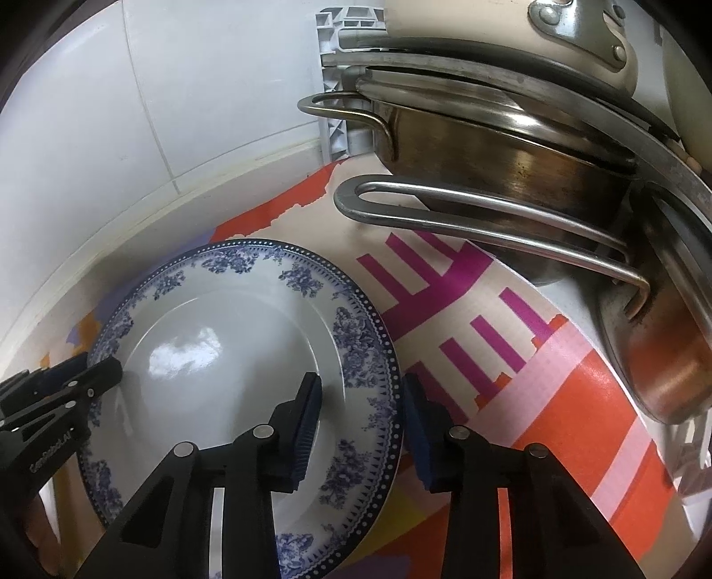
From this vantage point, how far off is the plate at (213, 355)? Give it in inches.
5
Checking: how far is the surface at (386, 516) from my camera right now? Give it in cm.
9
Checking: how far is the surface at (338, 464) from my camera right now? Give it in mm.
97
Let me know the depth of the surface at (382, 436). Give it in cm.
10
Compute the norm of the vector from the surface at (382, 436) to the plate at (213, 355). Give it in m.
0.10
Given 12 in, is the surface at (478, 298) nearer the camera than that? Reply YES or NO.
YES
